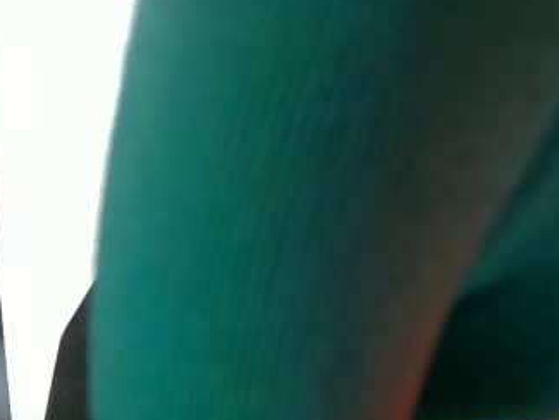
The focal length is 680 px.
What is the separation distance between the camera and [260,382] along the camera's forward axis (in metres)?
0.053

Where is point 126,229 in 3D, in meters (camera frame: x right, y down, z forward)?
(-0.012, 0.002, 0.053)

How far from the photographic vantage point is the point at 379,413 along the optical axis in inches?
2.34

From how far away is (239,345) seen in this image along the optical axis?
5.2 centimetres

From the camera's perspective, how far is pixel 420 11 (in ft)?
0.160

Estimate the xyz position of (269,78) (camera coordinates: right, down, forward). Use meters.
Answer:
(-0.001, -0.010, 0.049)

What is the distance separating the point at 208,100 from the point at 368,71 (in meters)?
0.012

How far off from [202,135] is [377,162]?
0.013 meters

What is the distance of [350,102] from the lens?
49 mm

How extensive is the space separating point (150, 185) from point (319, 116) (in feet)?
0.045

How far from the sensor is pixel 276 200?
5.0 cm

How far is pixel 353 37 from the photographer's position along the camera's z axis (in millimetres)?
48

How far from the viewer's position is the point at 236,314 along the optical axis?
0.169ft

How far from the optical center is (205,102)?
4.9 centimetres

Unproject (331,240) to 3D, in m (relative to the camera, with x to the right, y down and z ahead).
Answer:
(0.004, 0.002, 0.052)
